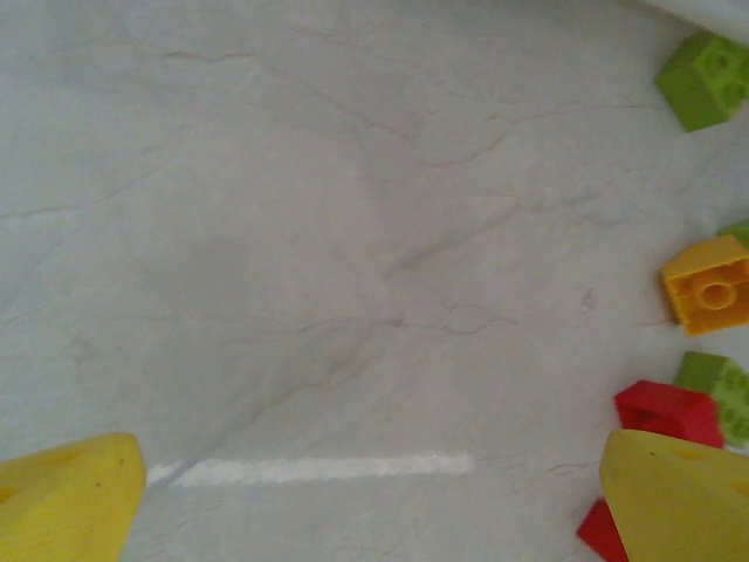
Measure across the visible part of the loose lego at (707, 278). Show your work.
Actual size ≈ 4.1 cm
Edge pixels: (699, 242), (719, 329)
Size in pixels = √((719 − 699)² + (329 − 242)²) = 89 px
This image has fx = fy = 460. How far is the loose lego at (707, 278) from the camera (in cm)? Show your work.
Distance from the camera = focal length × actual size ÷ size in pixels = 460 × 4.1 ÷ 89 = 21.2 cm
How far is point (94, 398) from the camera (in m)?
0.136
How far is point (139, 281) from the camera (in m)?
0.139
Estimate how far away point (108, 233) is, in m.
0.136
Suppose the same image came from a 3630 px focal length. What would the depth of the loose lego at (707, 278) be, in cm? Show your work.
Distance from the camera = focal length × actual size ÷ size in pixels = 3630 × 4.1 ÷ 89 = 167.2 cm
